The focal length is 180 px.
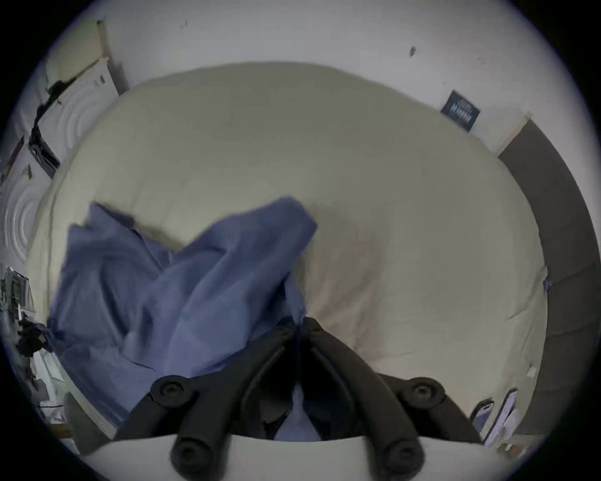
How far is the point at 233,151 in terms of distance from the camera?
19.9 centimetres

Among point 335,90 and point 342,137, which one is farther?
point 335,90

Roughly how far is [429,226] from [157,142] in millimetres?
435

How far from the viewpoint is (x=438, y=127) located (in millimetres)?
342

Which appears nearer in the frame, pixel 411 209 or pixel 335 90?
pixel 411 209

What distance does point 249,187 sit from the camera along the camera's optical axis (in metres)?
0.195

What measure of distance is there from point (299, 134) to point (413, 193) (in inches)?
6.96

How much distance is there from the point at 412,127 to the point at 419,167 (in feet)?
0.530

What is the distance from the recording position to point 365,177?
0.202 m

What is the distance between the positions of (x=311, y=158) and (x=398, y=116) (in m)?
0.302

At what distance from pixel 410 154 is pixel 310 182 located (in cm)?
19.6

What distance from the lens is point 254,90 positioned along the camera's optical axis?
0.284m

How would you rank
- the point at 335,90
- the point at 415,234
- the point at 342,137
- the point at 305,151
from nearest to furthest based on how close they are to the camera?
the point at 415,234 → the point at 305,151 → the point at 342,137 → the point at 335,90

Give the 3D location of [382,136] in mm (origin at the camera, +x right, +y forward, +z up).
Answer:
(139, 249, 178)

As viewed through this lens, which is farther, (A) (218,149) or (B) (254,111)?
(B) (254,111)

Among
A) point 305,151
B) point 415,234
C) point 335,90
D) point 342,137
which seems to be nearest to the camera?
point 415,234

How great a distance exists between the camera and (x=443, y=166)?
245 millimetres

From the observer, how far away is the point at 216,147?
0.202m

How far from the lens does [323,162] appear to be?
20.4cm

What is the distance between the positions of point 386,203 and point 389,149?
0.117 metres

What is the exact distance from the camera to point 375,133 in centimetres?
24.8

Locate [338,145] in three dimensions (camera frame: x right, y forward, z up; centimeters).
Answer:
(5.2, 22.0, 13.1)

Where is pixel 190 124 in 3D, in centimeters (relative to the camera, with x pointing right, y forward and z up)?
(-18.9, 22.3, 20.0)
